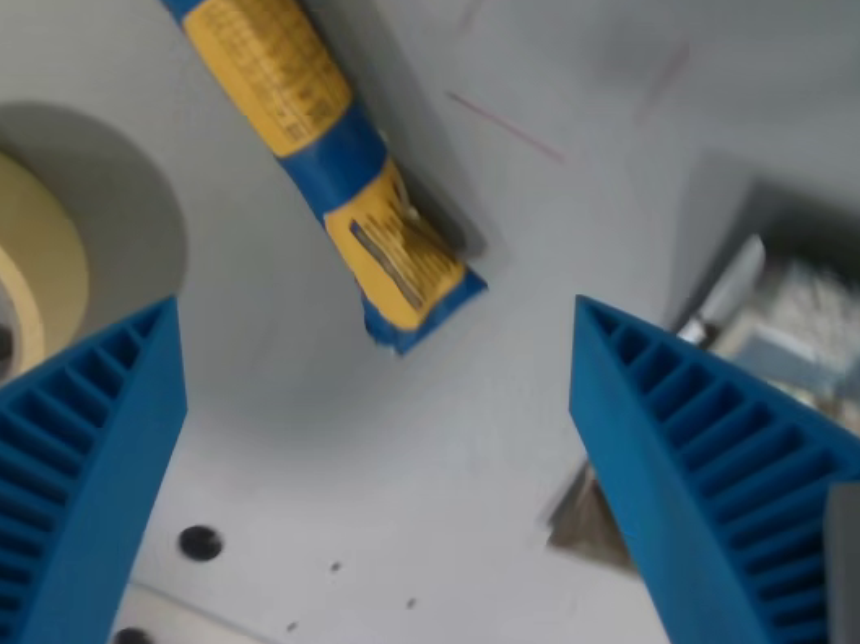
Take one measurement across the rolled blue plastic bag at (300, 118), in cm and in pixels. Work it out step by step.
Actual size ≈ 3.1 cm
Endpoints: (265, 142), (351, 86)
Size in the image = √((351 - 265)² + (142 - 86)²) = 103 px
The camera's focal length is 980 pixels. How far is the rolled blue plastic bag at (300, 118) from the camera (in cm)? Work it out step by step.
Depth = focal length × actual size / size in the image = 980 × 3.1 / 103 = 29.5 cm
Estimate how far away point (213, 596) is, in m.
0.406
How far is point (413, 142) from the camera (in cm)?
32.6
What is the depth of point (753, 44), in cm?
31.2
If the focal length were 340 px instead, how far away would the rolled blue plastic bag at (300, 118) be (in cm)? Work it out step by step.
Depth = focal length × actual size / size in the image = 340 × 3.1 / 103 = 10.2 cm
